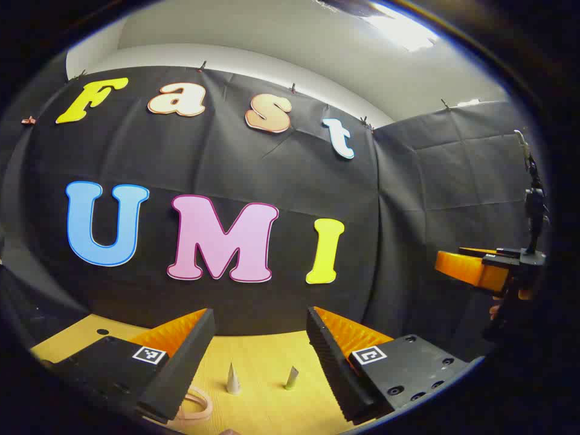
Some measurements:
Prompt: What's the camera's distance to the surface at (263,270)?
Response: approximately 25 in

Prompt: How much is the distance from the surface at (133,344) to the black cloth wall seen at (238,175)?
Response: approximately 25 in

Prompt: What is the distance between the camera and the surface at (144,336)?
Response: approximately 3 in

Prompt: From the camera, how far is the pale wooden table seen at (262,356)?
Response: approximately 21 in

